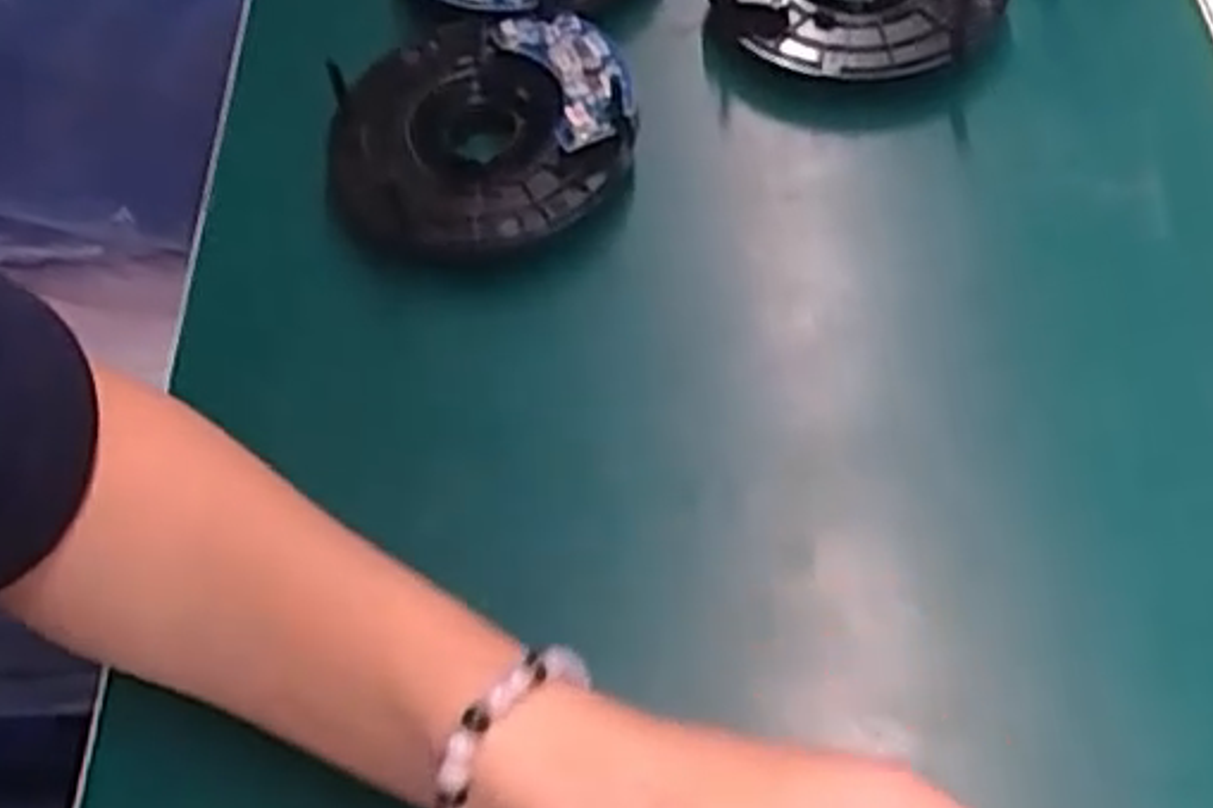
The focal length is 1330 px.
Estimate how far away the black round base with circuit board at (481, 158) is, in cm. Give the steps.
Edge pixels: (327, 142), (637, 142)
Physical span ≈ 10.1 cm
Span in the image = 637 - 327 = 310 px
Depth = focal length × physical span / span in the image = 1330 × 10.1 / 310 = 43.3 cm
